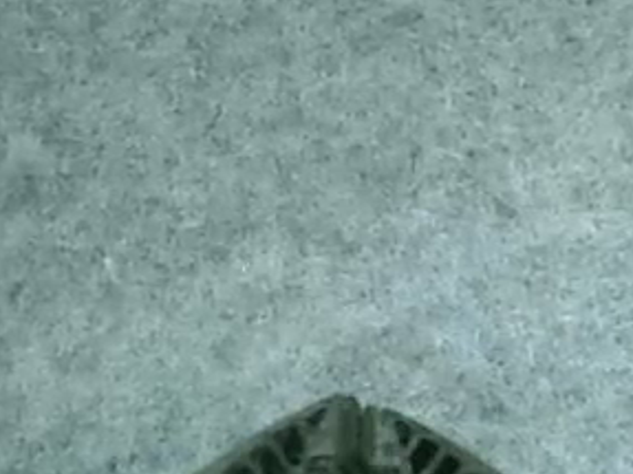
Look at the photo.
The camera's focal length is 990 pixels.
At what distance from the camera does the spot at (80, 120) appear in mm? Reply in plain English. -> The camera is separated from the spot at (80, 120) by 235 mm.
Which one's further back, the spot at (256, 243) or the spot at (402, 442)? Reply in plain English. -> Of the pair the spot at (256, 243) and the spot at (402, 442), the one farther out is the spot at (256, 243).
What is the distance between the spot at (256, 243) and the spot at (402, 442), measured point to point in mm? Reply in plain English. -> The distance of the spot at (256, 243) from the spot at (402, 442) is about 105 mm.
